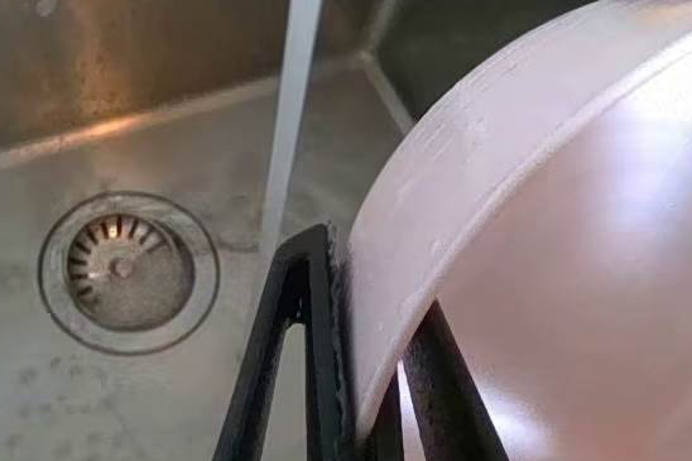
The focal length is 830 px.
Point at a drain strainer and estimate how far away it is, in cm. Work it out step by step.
Location: (126, 255)
Edges: (39, 272), (217, 272)
Size in the image = 217 − 39 = 178 px
True size ≈ 11.4 cm
Depth = focal length × true size / size in the image = 830 × 11.4 / 178 = 53.2 cm
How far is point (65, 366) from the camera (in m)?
0.504
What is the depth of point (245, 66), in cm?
56.7
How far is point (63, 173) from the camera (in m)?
0.546
